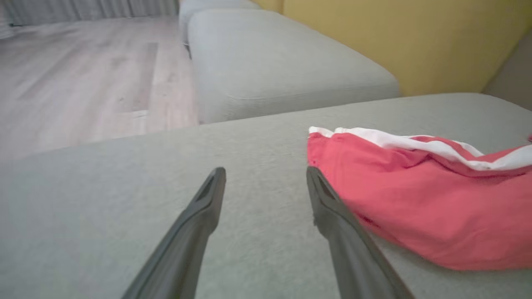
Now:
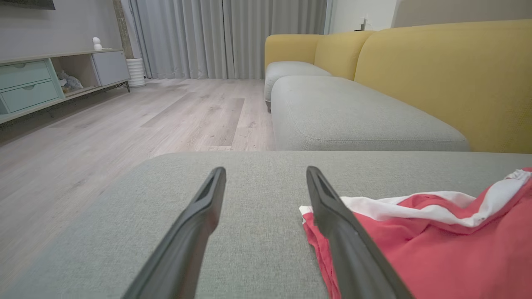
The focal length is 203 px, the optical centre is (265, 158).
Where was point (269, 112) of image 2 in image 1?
[190, 59]
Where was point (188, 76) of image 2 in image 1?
[78, 17]
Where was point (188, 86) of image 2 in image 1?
[78, 32]
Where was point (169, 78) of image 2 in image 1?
[50, 22]
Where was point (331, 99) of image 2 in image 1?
[255, 41]
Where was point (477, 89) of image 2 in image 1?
[407, 23]
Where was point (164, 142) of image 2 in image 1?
[55, 118]
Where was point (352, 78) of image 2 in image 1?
[281, 10]
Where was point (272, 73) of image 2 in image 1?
[185, 6]
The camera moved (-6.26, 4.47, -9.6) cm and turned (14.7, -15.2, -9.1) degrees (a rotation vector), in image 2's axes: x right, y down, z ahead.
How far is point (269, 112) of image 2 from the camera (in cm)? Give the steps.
Same point in image 1: (190, 59)
Lens distortion: small
With the camera's turn undone = (190, 59) rotated by (-14.7, 15.2, 9.1) degrees = (261, 116)
Parallax in x = 261 - 269 = -8 px, too small to triangulate
Estimated depth ~ 185.9 cm
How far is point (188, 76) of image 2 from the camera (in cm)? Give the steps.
Same point in image 1: (78, 17)
Lens distortion: too large to triangulate
Estimated depth ~ 344.4 cm
